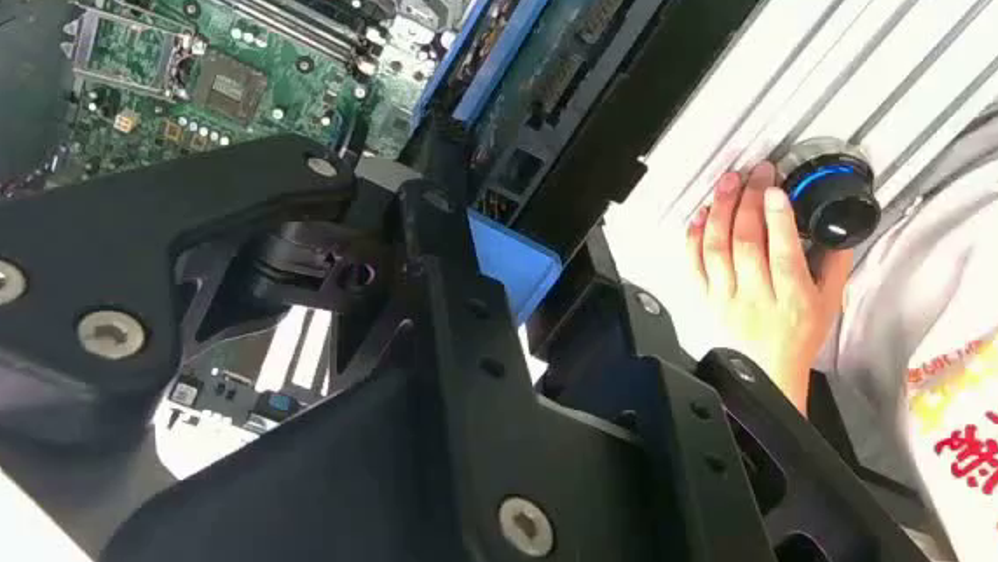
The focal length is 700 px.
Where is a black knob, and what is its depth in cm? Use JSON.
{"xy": [829, 175], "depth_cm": 45.3}
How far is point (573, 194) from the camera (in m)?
0.120
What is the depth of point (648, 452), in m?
0.086
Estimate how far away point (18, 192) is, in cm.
45.2
